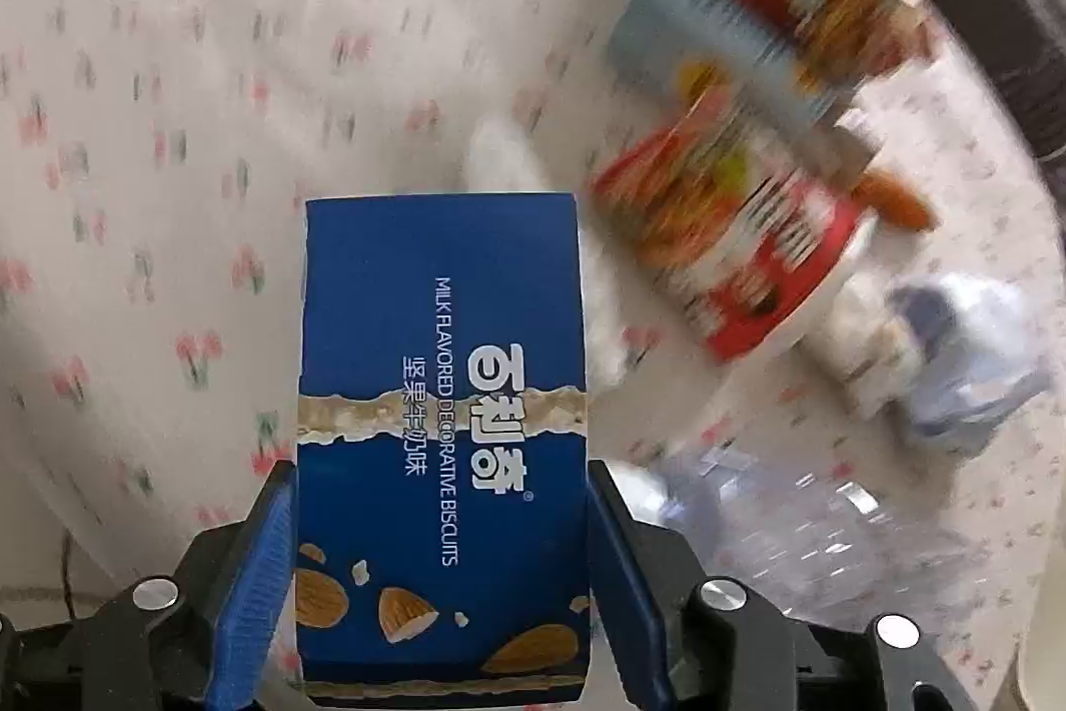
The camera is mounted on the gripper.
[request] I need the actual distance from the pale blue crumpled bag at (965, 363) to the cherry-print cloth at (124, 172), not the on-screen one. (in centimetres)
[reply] 32.9 centimetres
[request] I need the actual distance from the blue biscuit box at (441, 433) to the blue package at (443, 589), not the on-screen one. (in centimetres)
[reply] 2.8 centimetres
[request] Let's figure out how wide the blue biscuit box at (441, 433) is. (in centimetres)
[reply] 5.2 centimetres
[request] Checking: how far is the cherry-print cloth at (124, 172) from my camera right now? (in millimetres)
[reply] 190 millimetres
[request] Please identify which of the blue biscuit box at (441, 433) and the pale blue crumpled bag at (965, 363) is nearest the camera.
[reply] The blue biscuit box
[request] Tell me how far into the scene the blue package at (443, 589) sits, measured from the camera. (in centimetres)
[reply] 10.2 centimetres
